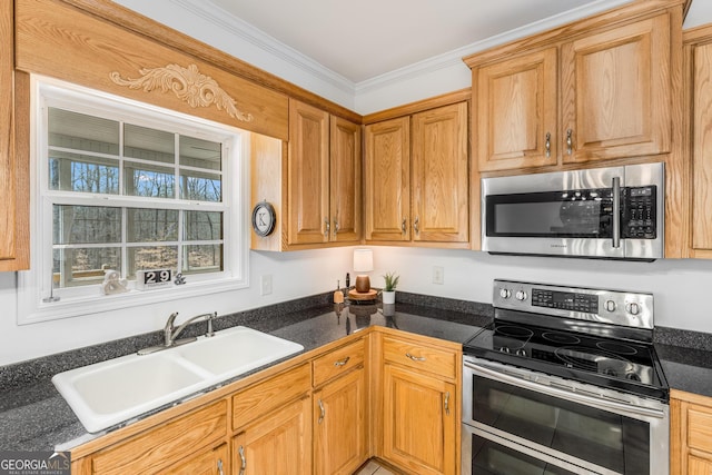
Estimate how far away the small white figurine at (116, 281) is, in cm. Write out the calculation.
Edges: (102, 282), (127, 282)
Physical span ≈ 11.7 cm
Span in pixels = 127 - 102 = 25 px
Focal length ≈ 350 px
Depth = focal length · physical span / span in pixels = 350 · 11.7 / 25 = 163.8 cm
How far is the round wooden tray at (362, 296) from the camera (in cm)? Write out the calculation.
Edges: (347, 294), (377, 295)
Physical span ≈ 22.5 cm
Span in pixels = √((377 - 347)² + (295 - 294)²) = 30 px
Depth = focal length · physical span / span in pixels = 350 · 22.5 / 30 = 262.5 cm
